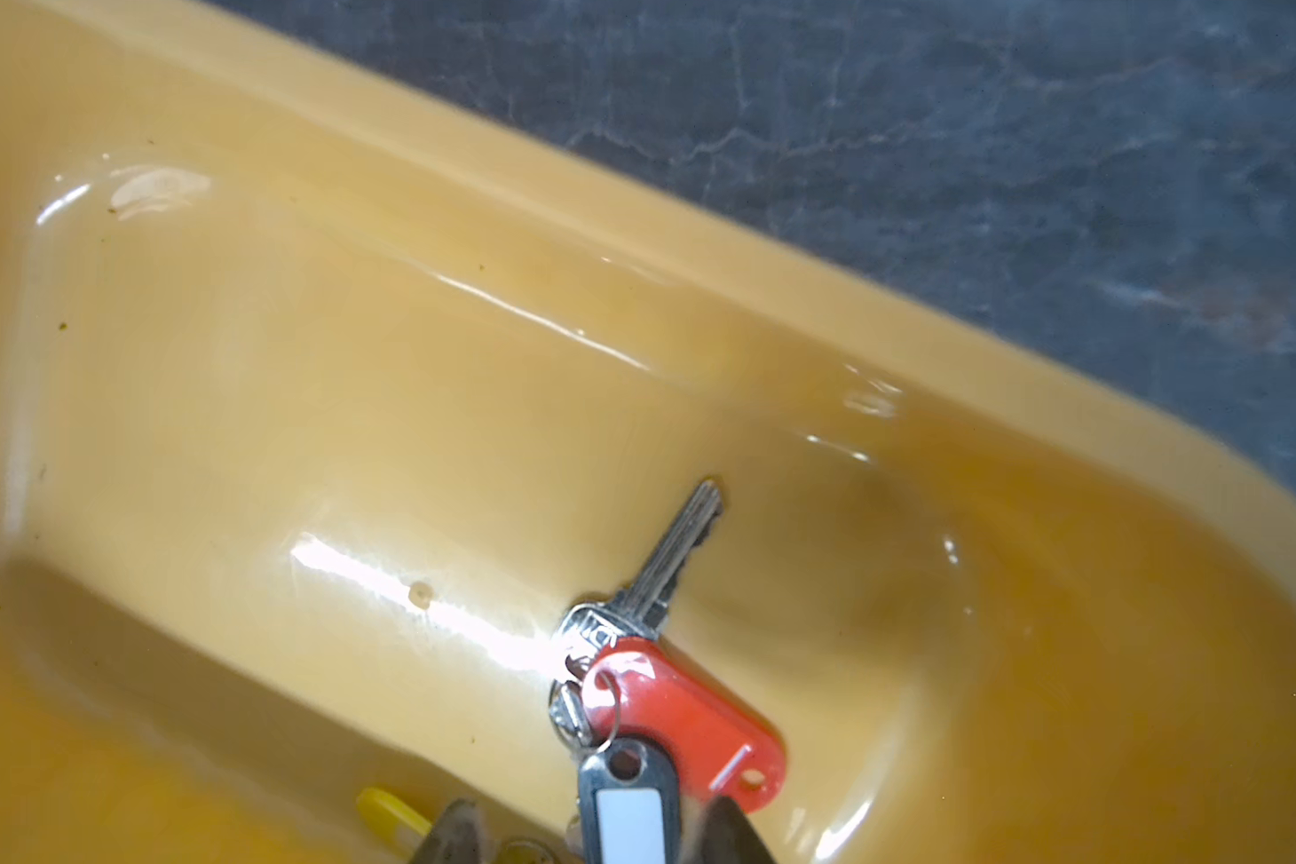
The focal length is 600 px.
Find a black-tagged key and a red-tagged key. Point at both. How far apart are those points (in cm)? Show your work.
Black-tagged key: at (628, 781), depth ≈ 13.1 cm
Red-tagged key: at (729, 756), depth ≈ 12.9 cm
Gap in the image plane ≈ 2.2 cm
Depth gap = 13.1 − 12.9 = 0.2 cm
Distance = √(gap in the image plane² + depth gap²) = √(2.2² + 0.2²) = 2.2 cm
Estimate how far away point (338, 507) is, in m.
0.136
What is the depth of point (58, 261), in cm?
13.5
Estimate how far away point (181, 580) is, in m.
0.148
